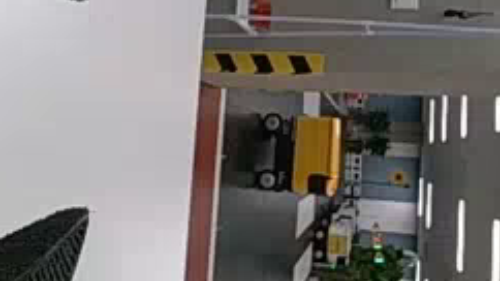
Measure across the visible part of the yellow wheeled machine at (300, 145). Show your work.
Actual size ≈ 69.3 cm
Opposite edges: (297, 191), (303, 116)
Apparent size = √((303 − 297)² + (191 − 116)²) = 75 px
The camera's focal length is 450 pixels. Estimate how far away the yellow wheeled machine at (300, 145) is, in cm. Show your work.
Depth = focal length × actual size / apparent size = 450 × 69.3 / 75 = 415.8 cm
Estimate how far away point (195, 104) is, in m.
0.631
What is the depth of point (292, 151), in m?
4.386
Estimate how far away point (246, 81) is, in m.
2.649
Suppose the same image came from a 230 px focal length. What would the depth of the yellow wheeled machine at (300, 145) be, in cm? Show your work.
Depth = focal length × actual size / apparent size = 230 × 69.3 / 75 = 212.5 cm
